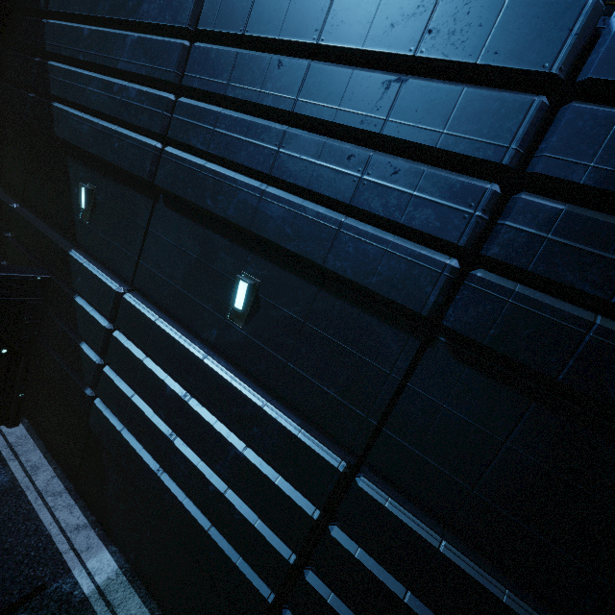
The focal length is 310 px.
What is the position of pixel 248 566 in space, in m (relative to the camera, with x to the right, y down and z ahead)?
(-1.03, 4.50, 5.35)

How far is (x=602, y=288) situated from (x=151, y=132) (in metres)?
7.62

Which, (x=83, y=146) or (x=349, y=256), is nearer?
(x=349, y=256)

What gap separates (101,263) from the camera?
772 cm

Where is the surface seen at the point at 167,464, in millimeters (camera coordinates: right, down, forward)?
(-2804, 3151, 6168)

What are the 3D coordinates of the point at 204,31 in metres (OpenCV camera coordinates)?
(-1.83, -4.90, 5.46)

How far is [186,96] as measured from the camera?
19.6 ft

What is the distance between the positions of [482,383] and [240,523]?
4.58 metres

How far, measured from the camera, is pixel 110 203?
7.23m

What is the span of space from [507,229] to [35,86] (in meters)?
12.0

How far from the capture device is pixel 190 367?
579 centimetres

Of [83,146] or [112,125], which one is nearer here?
[112,125]

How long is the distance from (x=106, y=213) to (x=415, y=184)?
280 inches

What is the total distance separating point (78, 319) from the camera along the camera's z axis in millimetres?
7629

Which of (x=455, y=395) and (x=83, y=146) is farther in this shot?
(x=83, y=146)

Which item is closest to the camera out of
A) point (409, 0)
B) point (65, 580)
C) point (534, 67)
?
point (534, 67)

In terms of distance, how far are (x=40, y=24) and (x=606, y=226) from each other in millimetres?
13110

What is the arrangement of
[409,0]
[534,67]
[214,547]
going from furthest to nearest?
[214,547], [409,0], [534,67]

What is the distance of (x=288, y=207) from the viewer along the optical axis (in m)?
4.70

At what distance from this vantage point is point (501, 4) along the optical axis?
11.0ft

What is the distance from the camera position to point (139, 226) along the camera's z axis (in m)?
6.74

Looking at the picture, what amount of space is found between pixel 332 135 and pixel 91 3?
24.0 feet

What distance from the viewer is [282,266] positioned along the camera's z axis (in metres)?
5.03
